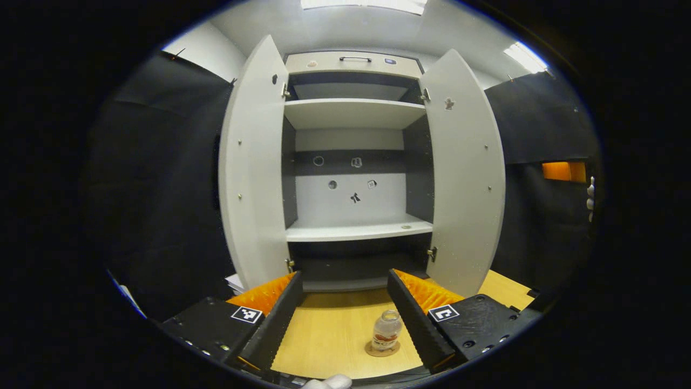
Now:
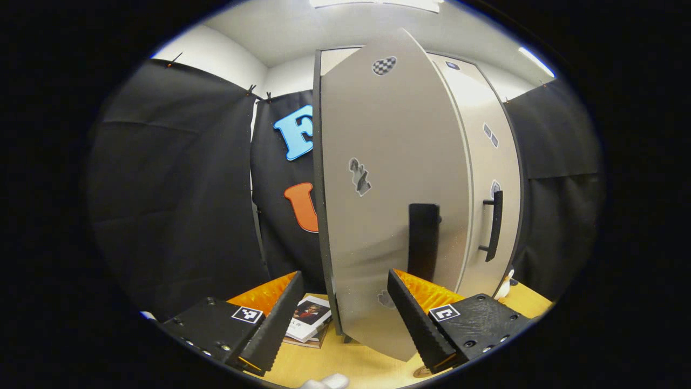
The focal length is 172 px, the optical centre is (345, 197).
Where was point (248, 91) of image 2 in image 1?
[230, 83]
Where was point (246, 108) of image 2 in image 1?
[226, 97]
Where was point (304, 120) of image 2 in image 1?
hidden
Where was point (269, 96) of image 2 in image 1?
hidden
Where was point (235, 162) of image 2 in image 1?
[212, 143]
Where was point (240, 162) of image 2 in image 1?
[216, 143]
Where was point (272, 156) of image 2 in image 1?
hidden
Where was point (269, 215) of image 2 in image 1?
hidden
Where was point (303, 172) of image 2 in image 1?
hidden
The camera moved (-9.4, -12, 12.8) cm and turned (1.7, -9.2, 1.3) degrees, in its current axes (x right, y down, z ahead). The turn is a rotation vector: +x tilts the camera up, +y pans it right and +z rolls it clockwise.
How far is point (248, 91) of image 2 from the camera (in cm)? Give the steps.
Match in image 1: (230, 83)
Lens distortion: too large to triangulate
Depth by eye ≈ 73.6 cm
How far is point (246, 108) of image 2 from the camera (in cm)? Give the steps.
Match in image 1: (226, 97)
Lens distortion: too large to triangulate
Depth by eye ≈ 76.9 cm
